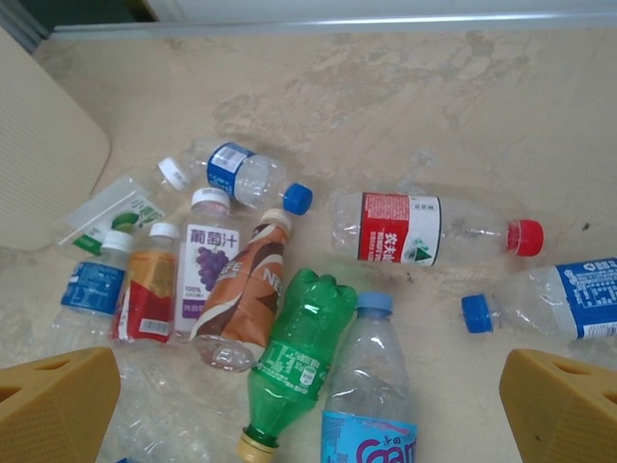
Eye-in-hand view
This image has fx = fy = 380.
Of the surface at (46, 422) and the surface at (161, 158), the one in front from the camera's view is the surface at (46, 422).
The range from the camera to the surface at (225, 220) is 393 millimetres.
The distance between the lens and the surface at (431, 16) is 497 millimetres.
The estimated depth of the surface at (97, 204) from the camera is 420 millimetres.
